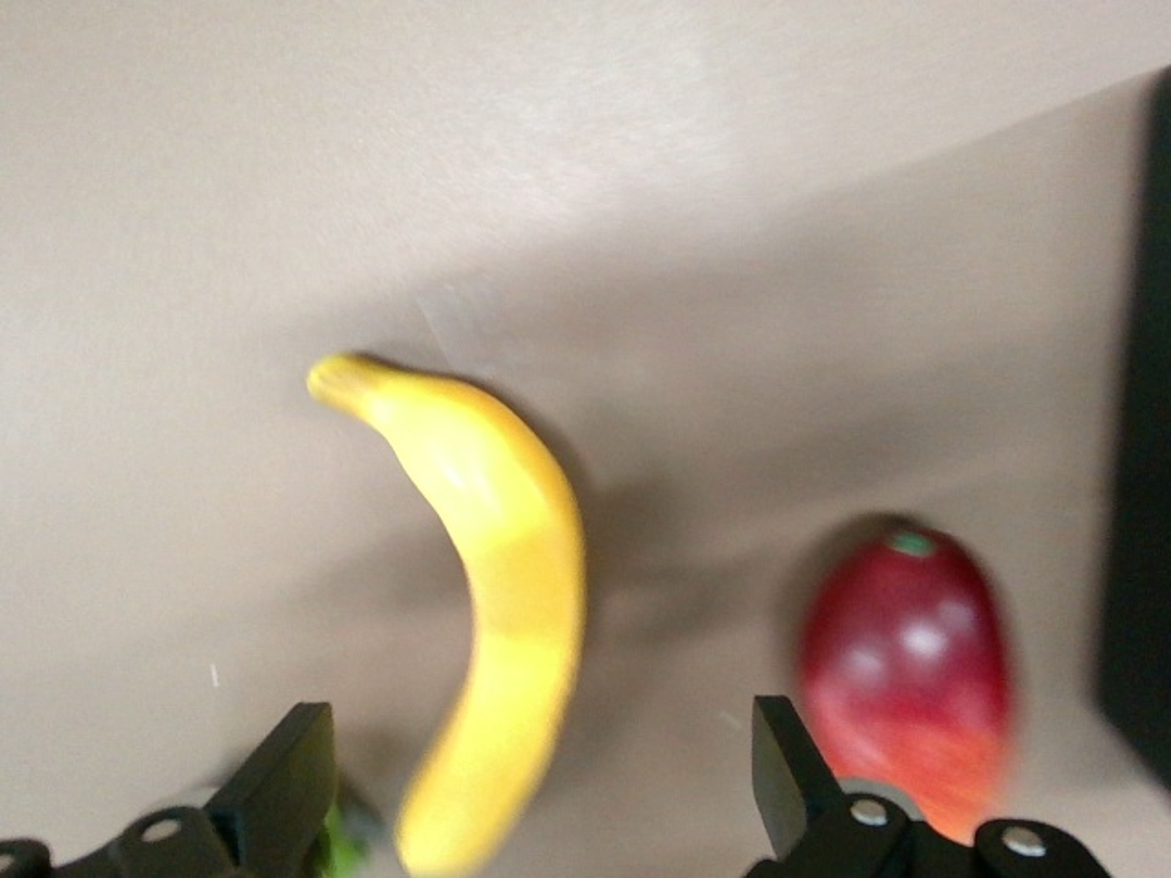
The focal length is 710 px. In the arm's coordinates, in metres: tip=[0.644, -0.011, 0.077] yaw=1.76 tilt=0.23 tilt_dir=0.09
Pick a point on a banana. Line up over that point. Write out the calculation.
Banana: pixel (493, 604)
Spot straight below the gripper: (560, 598)
Error right in the picture ~ -0.021 m
Error up in the picture ~ -0.002 m
Picture right, in the arm's axes = (cos(yaw), sin(yaw)) = (cos(1.76), sin(1.76)) = (-0.188, 0.982)
Picture up, in the arm's axes = (-sin(yaw), cos(yaw)) = (-0.982, -0.188)
Move = error right * picture right + error up * picture up = -0.021 * (-0.188, 0.982) + (-0.002) * (-0.982, -0.188) = (0.006, -0.020) m
New position = tip + move = (0.644, -0.011) + (0.006, -0.020) = (0.650, -0.031) m
Distance to move = sqrt(0.006**2 + (-0.020)**2) = 0.021 m
Lined up before the move (within 0.02 m)? 0.021 >= 0.02, so no
